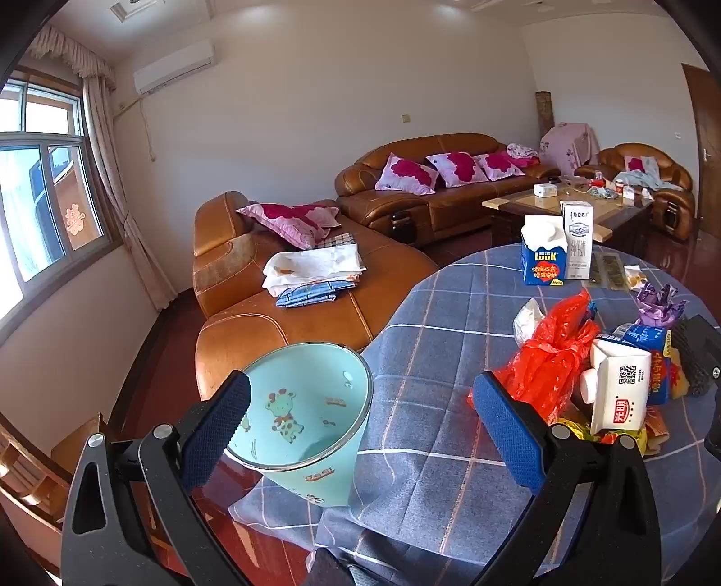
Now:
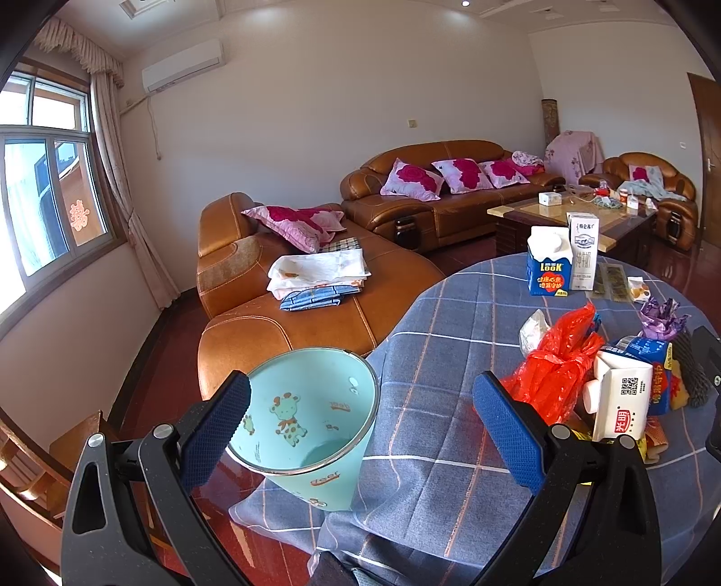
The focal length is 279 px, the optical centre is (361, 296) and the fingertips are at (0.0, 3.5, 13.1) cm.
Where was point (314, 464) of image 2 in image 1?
[309, 459]
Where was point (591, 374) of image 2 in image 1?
[588, 363]
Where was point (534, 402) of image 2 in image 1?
[528, 393]
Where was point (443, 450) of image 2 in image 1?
[437, 443]
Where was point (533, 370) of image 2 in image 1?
[527, 360]
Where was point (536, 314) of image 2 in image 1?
[530, 303]
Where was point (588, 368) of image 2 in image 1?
[584, 356]
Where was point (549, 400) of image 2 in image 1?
[543, 390]
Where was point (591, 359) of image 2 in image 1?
[587, 347]
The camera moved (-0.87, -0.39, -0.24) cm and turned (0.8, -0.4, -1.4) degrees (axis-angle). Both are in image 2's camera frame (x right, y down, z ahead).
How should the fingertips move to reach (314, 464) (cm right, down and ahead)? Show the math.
In image 1: (309, 459)
Lens distortion: too large to triangulate
Depth by eye ≈ 24.4 cm
Right of the camera ≈ -4.7 cm
Down from the camera ≈ 17.1 cm
From the fingertips = (right, down, depth) − fingertips = (-4.7, 17.1, 24.4) − (0.0, 3.5, 13.1) = (-4.7, 13.6, 11.3) cm
Between the fingers? no
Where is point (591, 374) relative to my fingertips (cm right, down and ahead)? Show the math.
In image 1: (588, 363)
Lens distortion: too large to triangulate
Depth by eye ≈ 17.6 cm
Right of the camera ≈ 20.5 cm
Down from the camera ≈ 6.9 cm
From the fingertips = (right, down, depth) − fingertips = (20.5, 6.9, 17.6) − (0.0, 3.5, 13.1) = (20.5, 3.4, 4.5) cm
Between the fingers? no
